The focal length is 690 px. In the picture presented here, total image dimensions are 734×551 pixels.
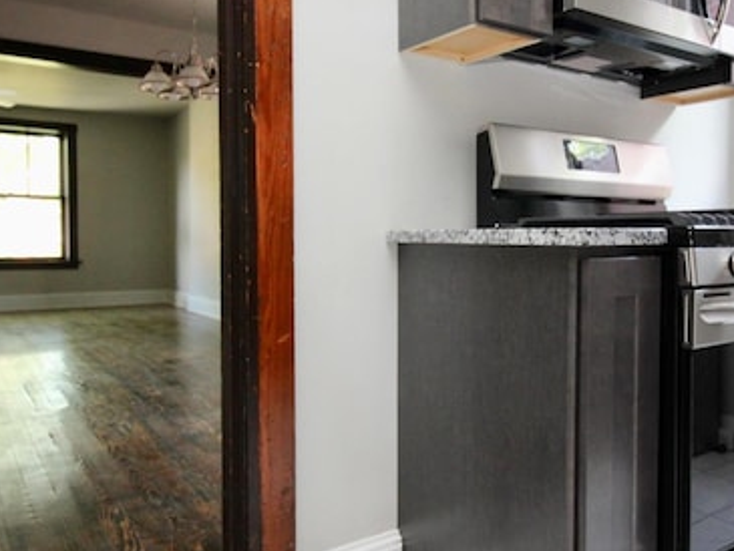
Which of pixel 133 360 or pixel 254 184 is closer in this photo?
pixel 254 184

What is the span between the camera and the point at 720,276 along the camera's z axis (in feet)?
4.14

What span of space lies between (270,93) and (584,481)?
3.35ft

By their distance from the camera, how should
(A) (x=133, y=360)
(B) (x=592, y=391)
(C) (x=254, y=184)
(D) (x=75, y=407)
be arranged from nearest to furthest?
(B) (x=592, y=391) < (C) (x=254, y=184) < (D) (x=75, y=407) < (A) (x=133, y=360)

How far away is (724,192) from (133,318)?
6.62 metres

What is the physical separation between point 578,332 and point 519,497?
0.38 metres

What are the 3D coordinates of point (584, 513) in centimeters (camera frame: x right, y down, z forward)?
(39, 43, 121)

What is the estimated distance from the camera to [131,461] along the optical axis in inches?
111

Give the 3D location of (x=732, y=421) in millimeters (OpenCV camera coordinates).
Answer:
(767, 306, 1367)

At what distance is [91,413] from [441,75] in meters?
2.68

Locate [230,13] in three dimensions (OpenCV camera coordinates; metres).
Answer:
(-0.29, -0.57, 1.56)

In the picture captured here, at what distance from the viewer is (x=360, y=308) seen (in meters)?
1.69

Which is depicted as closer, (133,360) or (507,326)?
(507,326)

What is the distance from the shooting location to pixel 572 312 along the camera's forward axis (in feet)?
3.96

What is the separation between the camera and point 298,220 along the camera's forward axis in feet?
5.21

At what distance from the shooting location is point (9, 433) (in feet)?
10.9

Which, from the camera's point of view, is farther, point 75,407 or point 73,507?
point 75,407

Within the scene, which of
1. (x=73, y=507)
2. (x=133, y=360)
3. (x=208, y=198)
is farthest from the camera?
(x=208, y=198)

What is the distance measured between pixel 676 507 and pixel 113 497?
187 cm

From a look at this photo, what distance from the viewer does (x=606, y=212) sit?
1956mm

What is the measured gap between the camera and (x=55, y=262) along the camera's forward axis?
911 centimetres

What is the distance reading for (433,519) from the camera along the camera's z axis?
1.62m

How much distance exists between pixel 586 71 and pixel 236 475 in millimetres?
1501
